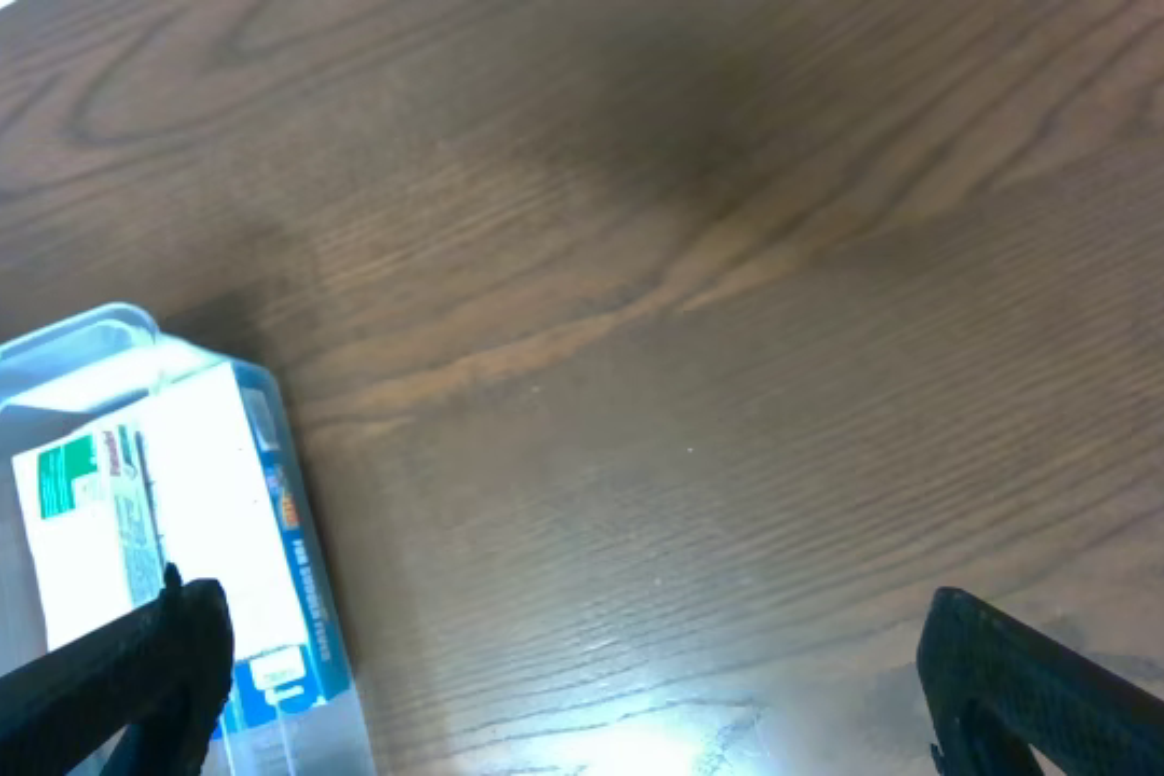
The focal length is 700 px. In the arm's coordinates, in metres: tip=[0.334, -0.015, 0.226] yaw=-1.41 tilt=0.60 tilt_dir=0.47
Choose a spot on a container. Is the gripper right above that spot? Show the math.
Container: pixel (22, 395)
Where the gripper would land: (679, 530)
Error right in the picture ≈ -0.294 m
Error up in the picture ≈ 0.060 m
Picture right, in the arm's axes = (cos(yaw), sin(yaw)) = (cos(-1.41), sin(-1.41)) = (0.160, -0.987)
Picture up, in the arm's axes = (-sin(yaw), cos(yaw)) = (0.987, 0.160)
Move = error right * picture right + error up * picture up = -0.294 * (0.160, -0.987) + 0.060 * (0.987, 0.160) = (0.012, 0.300) m
Goal = tip + move = (0.334, -0.015) + (0.012, 0.300) = (0.346, 0.285) m
Length of the move = sqrt(0.012^2 + 0.300^2) = 0.300 m
Lined up (within 0.02 m)? 0.300 >= 0.02, so no
